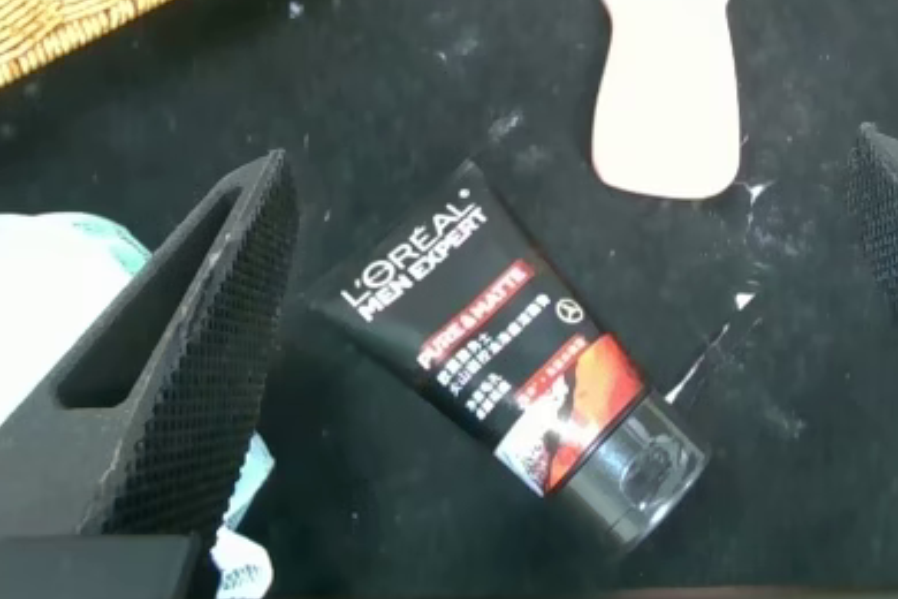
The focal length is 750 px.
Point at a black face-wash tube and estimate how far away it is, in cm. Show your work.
Location: (457, 305)
Edges: (392, 231), (641, 536)
Apparent size = √((641 − 392)² + (536 − 231)²) = 394 px
True size ≈ 12.3 cm
Depth = focal length × true size / apparent size = 750 × 12.3 / 394 = 23.4 cm
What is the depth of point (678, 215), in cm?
28.8
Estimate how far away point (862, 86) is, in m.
0.329
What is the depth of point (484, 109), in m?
0.282
